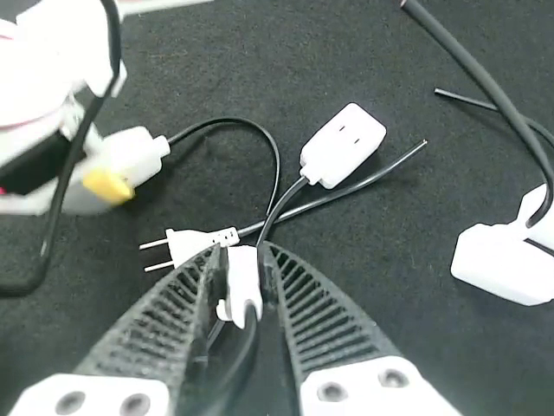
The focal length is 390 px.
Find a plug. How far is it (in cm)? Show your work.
Pixel: (352, 134)
Edges: (306, 178), (371, 117)
Size in pixels = sqrt((371 - 306)^2 + (178 - 117)^2) = 89 px
True size: about 5.5 cm
Depth = focal length * true size / size in pixels = 390 * 5.5 / 89 = 24.1 cm
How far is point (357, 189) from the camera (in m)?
0.243
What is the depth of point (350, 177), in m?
0.246
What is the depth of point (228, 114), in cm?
25.7
